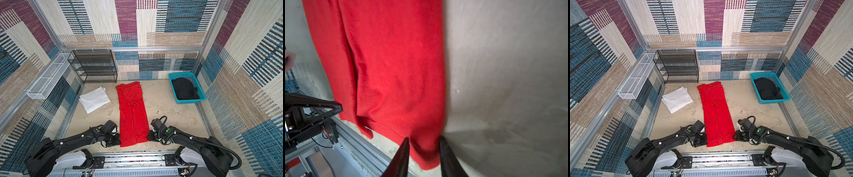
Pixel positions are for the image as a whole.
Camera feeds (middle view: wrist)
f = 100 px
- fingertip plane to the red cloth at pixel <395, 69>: 3 centimetres
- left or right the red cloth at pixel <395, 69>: left
